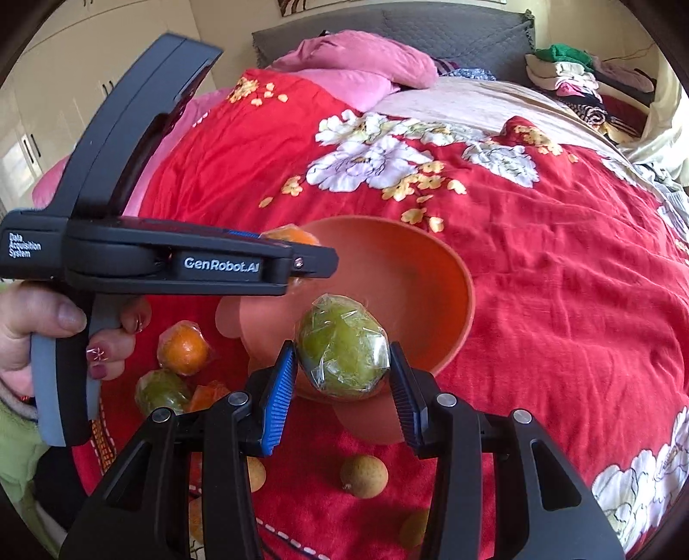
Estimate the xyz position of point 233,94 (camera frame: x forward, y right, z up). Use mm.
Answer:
(348, -191, 333)

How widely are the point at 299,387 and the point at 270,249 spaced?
76 millimetres

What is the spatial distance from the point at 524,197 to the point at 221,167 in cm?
38.0

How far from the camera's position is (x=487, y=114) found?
18.97 inches

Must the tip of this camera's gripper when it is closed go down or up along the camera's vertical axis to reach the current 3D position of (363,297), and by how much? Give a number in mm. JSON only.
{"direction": "up", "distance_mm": 27}

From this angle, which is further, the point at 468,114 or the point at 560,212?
the point at 468,114

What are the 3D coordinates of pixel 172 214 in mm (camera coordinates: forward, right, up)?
(305, -236, 96)

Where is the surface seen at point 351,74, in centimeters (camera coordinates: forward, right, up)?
(51.8, 2.6, 53.0)

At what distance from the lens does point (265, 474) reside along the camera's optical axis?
114 millimetres

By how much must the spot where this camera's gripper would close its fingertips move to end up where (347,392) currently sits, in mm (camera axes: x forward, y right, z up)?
(-35, 1, -5)

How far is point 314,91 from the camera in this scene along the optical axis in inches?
15.36

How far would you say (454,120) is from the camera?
0.452 meters

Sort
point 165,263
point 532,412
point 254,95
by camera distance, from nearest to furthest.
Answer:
point 165,263 < point 532,412 < point 254,95

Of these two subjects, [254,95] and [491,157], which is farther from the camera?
[254,95]

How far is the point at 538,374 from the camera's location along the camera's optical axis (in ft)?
0.362

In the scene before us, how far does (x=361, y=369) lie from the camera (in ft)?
0.309

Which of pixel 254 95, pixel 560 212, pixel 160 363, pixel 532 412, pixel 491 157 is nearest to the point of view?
pixel 532 412

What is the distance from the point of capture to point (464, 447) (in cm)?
5.2

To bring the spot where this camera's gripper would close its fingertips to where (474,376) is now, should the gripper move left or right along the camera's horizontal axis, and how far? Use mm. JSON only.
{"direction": "right", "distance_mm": 71}

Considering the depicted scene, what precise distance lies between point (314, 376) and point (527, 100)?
1.100 meters

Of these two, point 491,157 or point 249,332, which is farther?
point 491,157

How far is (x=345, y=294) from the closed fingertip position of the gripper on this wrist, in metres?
0.061

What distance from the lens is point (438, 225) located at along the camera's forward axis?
0.204 meters

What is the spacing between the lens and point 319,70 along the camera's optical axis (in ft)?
1.529

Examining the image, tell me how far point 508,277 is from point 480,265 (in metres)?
0.023

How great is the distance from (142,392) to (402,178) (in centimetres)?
29.2

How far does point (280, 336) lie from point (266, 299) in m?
0.031
